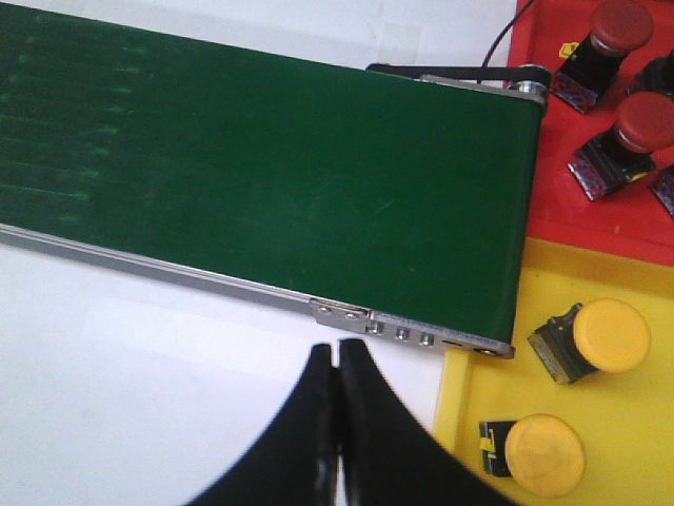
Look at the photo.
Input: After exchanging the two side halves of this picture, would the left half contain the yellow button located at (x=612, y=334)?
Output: yes
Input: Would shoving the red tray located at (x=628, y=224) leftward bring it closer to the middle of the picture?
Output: yes
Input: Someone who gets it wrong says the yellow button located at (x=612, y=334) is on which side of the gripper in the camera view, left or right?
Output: left
